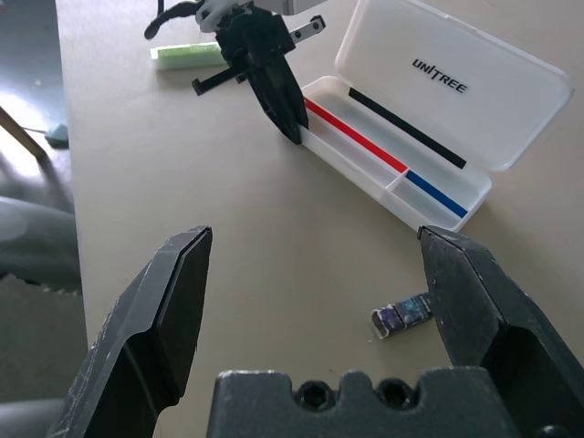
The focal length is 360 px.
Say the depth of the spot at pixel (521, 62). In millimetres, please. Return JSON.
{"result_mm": 271}
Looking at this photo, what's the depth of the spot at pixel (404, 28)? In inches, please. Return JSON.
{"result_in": 12.4}
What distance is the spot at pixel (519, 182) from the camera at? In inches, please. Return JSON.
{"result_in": 12.9}
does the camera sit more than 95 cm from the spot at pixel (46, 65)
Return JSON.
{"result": true}
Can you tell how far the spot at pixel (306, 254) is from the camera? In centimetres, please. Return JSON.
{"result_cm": 27.1}
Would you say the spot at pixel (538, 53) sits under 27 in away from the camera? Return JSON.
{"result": true}
